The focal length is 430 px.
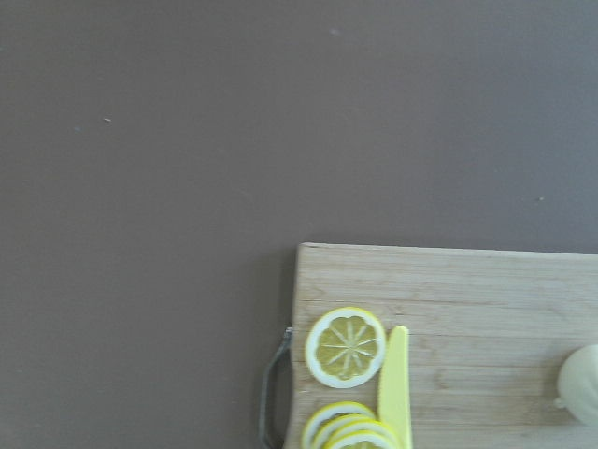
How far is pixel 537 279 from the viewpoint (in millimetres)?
329

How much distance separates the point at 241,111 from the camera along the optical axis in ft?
1.05

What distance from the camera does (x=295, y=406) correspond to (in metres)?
0.32

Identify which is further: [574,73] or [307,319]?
[574,73]

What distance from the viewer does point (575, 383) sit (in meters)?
0.32

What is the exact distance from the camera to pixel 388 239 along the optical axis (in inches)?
13.20

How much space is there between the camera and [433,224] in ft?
1.11

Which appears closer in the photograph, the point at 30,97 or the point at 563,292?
the point at 30,97

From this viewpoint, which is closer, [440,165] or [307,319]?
[307,319]

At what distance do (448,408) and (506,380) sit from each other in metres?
0.05

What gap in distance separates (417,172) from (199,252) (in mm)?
177

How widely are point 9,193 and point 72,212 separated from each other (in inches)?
1.76

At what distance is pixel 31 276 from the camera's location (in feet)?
1.02

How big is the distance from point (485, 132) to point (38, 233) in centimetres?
34.3

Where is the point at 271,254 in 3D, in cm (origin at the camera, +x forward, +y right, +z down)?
(32.7, -2.1, 2.2)

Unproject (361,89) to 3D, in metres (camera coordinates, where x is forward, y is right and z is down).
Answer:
(0.329, 0.047, -0.104)

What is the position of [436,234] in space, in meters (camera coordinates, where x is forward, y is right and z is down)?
(0.339, 0.108, 0.006)

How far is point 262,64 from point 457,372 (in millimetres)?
273

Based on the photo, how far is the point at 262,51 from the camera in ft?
1.05

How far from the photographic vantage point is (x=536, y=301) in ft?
1.08
